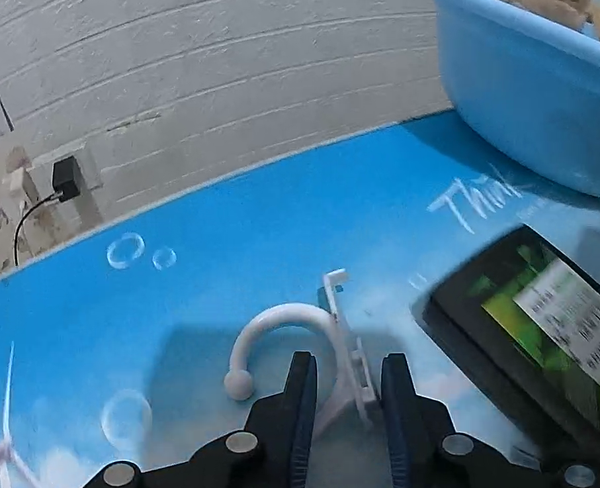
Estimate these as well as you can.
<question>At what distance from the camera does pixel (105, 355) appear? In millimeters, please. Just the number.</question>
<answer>142</answer>
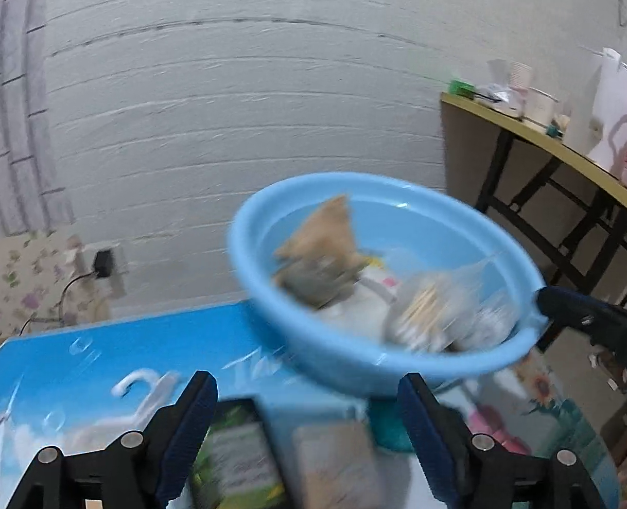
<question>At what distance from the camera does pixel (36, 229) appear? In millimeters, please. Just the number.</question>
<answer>543</answer>
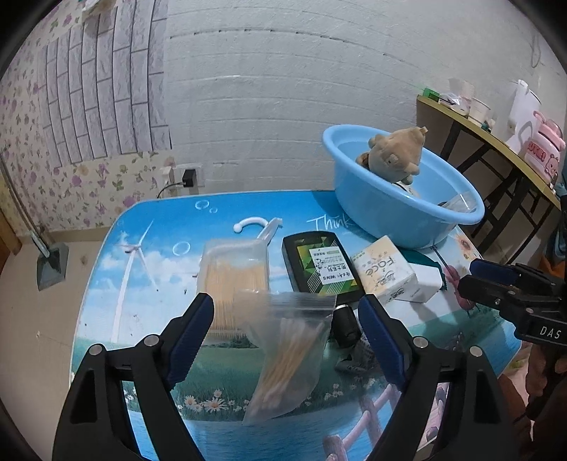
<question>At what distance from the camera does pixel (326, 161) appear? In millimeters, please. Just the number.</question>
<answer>775</answer>
